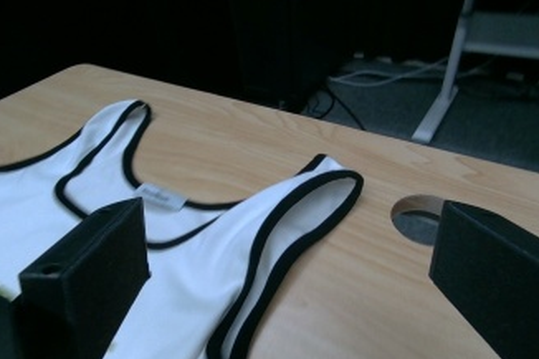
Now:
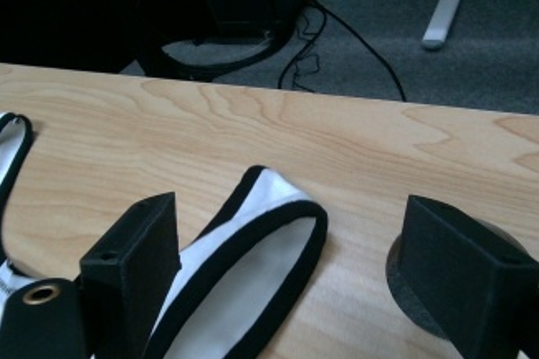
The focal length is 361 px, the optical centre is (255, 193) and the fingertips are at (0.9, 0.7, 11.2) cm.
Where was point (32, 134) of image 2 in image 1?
[149, 118]
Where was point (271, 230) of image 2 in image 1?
[333, 179]
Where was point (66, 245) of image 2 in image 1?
[186, 182]
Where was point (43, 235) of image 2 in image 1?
[167, 176]
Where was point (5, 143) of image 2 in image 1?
[131, 119]
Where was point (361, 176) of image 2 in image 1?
[379, 171]
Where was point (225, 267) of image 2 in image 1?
[303, 194]
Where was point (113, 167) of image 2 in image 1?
[215, 146]
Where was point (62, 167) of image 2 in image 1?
[176, 141]
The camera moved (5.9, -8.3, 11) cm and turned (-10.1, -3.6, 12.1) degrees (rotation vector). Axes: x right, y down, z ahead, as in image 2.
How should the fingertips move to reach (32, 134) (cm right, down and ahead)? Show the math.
Match in image 1: (149, 118)
Lens distortion: small
With the camera's turn undone = (149, 118) rotated by (10.1, 3.6, -12.1) degrees = (148, 74)
Parallax in x = 148 - 32 = 116 px
Pixels from centre = 148 - 255 = -107 px
Depth = (focal length * move right - pixels from centre * move ahead) / parallax = (361 * 5.9 - (-107) * 11) / 116 = (2129.9 - (-1177)) / 116 = 3306.9 / 116 = 28.5 cm
Right of the camera ≈ -17.8 cm
Down from the camera ≈ -4.7 cm
Offset = (right, down, depth) - fingertips = (-17.8, -4.7, 28.5) - (0.9, 0.7, 11.2) = (-18.7, -5.4, 17.3) cm
Between the fingers? no
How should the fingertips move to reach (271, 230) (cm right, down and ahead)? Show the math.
Match in image 1: (333, 179)
Lens distortion: small
With the camera's turn undone = (333, 179) rotated by (10.1, 3.6, -12.1) degrees = (348, 94)
Parallax in y = 94 - 230 = -136 px
Pixels from centre = 94 - 193 = -99 px
Depth = (focal length * move down - pixels from centre * move ahead) / parallax = (361 * (-8.3) - (-99) * 11) / (-136) = (-2996.3 - (-1089)) / (-136) = -1907.3 / (-136) = 14.0 cm
Right of the camera = (x - centre x) * depth / focal length = (271 - 255) * 14.0 / 361 = 0.6 cm
Down from the camera = (y - centre y) * depth / focal length = (230 - 193) * 14.0 / 361 = 1.4 cm
Offset = (right, down, depth) - fingertips = (0.6, 1.4, 14.0) - (0.9, 0.7, 11.2) = (-0.3, 0.7, 2.8) cm
Between the fingers? no
